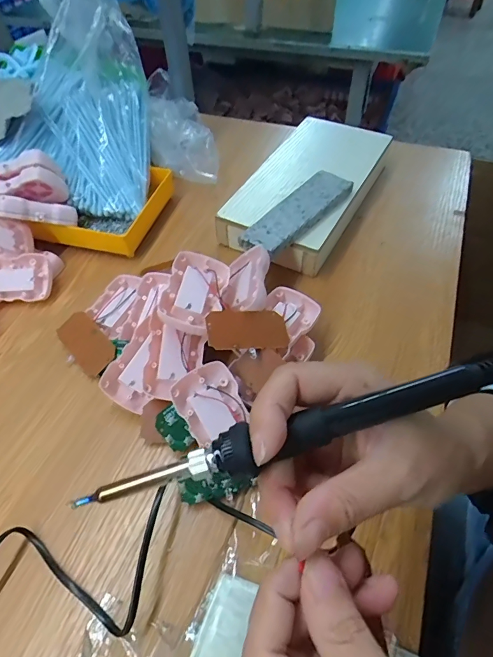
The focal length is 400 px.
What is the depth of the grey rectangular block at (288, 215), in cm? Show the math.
Edges: (245, 249), (336, 175)
True span ≈ 13.2 cm
Span in pixels = √((336 − 245)² + (249 − 175)²) = 117 px
Depth = focal length × true span ÷ span in pixels = 400 × 13.2 ÷ 117 = 45.1 cm
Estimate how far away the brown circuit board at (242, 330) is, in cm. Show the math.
Edges: (207, 330), (286, 329)
True span ≈ 7.1 cm
Span in pixels = √((286 − 207)² + (330 − 329)²) = 79 px
Depth = focal length × true span ÷ span in pixels = 400 × 7.1 ÷ 79 = 35.9 cm
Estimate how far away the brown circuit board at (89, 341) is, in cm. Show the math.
Edges: (66, 320), (107, 367)
True span ≈ 6.2 cm
Span in pixels = √((107 − 66)² + (367 − 320)²) = 62 px
Depth = focal length × true span ÷ span in pixels = 400 × 6.2 ÷ 62 = 40.0 cm
